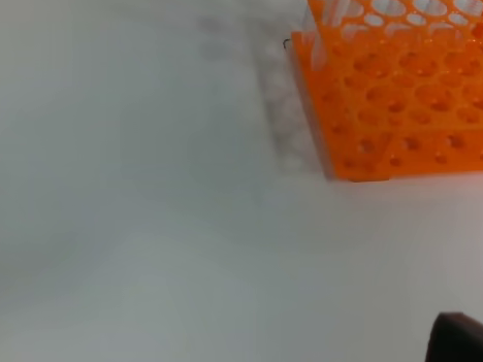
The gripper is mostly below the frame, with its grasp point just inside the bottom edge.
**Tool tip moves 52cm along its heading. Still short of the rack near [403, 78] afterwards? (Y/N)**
N

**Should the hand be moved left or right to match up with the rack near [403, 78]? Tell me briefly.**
Hmm, right.

